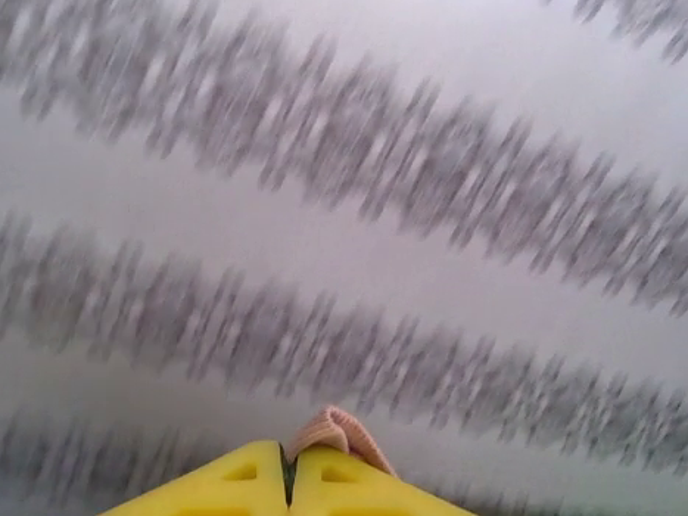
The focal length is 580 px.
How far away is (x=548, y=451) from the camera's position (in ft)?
1.517

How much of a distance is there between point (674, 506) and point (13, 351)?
550 millimetres

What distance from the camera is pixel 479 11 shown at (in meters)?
0.289

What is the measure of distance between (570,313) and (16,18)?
1.184 ft

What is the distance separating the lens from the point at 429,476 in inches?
17.64

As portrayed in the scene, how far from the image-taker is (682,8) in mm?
312

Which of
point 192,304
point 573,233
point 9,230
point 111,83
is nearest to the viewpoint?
point 111,83

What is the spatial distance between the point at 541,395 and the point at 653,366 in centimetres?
8.5

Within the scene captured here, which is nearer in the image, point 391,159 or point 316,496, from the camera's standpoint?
point 316,496

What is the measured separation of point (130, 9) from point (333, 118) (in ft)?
0.357

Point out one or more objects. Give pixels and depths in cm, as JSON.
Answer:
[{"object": "striped patterned wall", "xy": [265, 127], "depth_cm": 29.2}]

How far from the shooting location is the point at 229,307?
337 mm

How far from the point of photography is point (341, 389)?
387 mm

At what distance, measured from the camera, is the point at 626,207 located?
0.365 meters

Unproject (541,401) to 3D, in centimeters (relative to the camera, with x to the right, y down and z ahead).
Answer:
(14.2, 10.4, 43.3)

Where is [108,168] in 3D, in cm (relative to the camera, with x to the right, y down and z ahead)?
(-11.9, -4.5, 28.2)

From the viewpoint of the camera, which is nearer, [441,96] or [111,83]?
[111,83]

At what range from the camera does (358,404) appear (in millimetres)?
397
